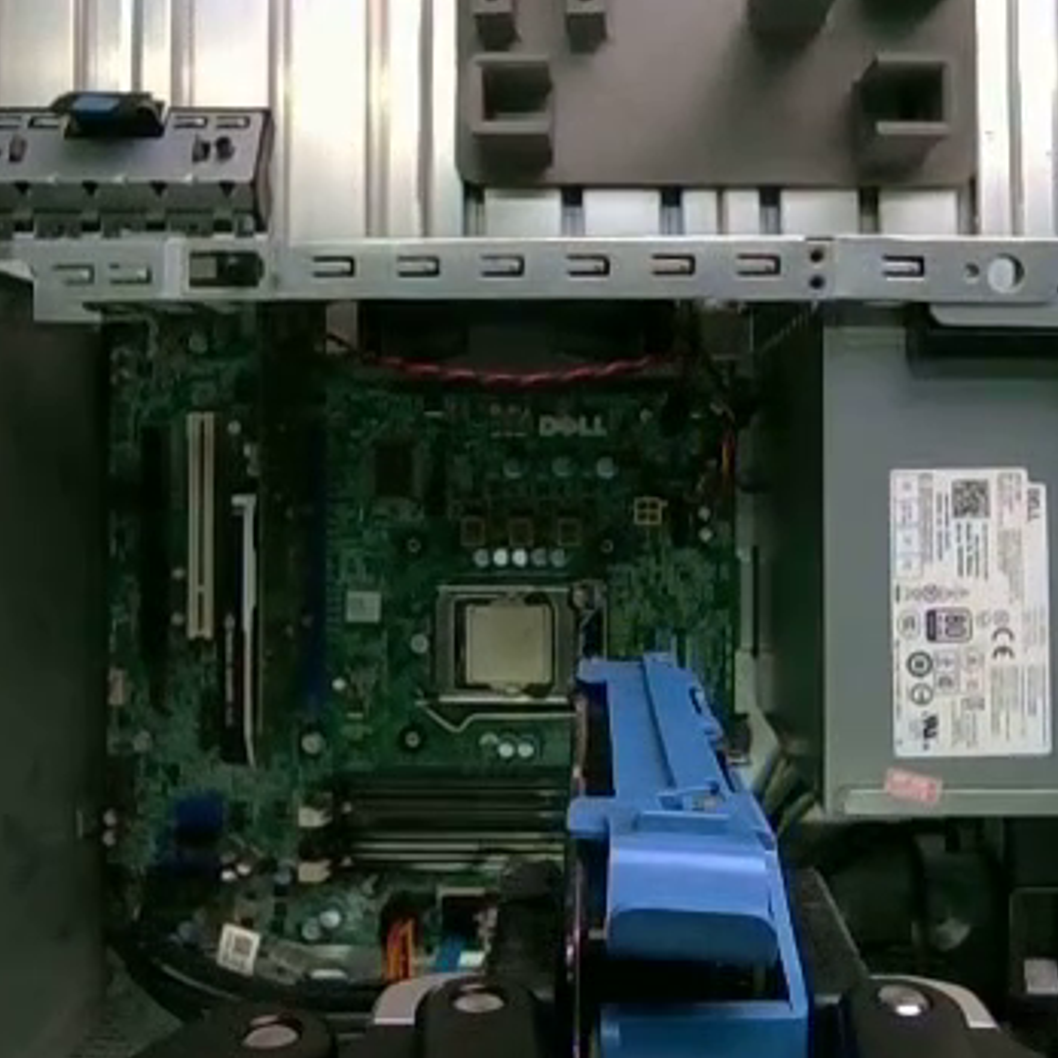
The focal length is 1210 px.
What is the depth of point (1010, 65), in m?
0.487
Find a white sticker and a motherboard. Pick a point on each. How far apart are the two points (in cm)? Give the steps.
White sticker: pixel (971, 529), depth ≈ 32.4 cm
Motherboard: pixel (373, 553), depth ≈ 46.3 cm
Difference across the image ≈ 18.7 cm
Depth difference = 46.3 - 32.4 = 13.9 cm
Distance = √(difference across the image² + depth difference²) = √(18.7² + 13.9²) = 23.3 cm
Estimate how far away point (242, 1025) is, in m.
0.103
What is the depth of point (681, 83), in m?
0.477
